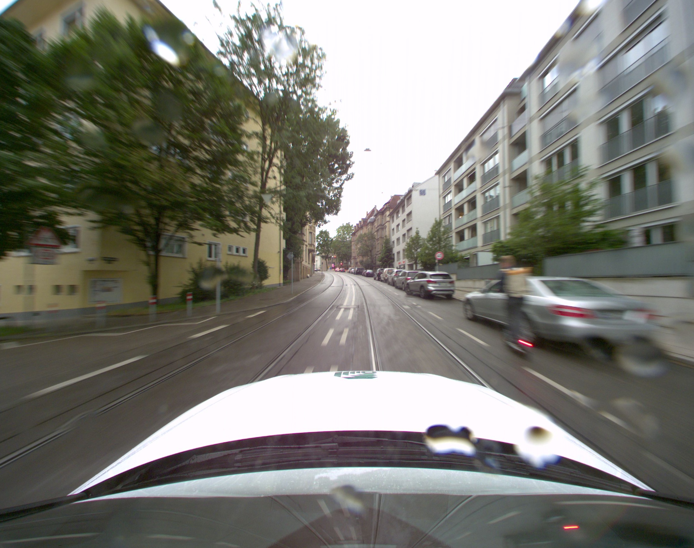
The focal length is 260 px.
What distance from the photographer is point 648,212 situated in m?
10.9

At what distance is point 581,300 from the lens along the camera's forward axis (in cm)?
473

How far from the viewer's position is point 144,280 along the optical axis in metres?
14.3

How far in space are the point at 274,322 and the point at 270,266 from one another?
47.3ft

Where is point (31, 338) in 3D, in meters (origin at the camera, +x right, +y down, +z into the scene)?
(-9.93, 2.02, 8.06)

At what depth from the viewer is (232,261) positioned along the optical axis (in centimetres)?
2004

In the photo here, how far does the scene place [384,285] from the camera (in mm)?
26283

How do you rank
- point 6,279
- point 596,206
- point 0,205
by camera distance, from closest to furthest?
point 0,205
point 596,206
point 6,279

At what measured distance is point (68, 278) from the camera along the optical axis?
13281mm

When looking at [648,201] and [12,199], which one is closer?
[12,199]

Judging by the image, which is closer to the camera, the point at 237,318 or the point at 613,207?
the point at 237,318

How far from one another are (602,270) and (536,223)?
11.4 feet

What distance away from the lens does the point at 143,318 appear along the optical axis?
1064 centimetres

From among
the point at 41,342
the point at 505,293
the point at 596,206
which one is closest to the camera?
the point at 505,293

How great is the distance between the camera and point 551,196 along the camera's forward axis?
36.5 feet

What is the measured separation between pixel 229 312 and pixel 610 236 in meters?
17.1

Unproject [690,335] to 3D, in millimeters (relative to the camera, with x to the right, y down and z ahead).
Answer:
(7386, 1351, 5671)

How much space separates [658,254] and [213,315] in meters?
14.5

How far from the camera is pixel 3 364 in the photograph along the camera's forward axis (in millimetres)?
4910

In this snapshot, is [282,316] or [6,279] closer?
[282,316]

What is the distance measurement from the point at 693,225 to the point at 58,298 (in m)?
28.2

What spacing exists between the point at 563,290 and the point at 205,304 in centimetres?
1424

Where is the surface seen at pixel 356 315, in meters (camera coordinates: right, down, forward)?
(0.16, 1.51, 9.21)
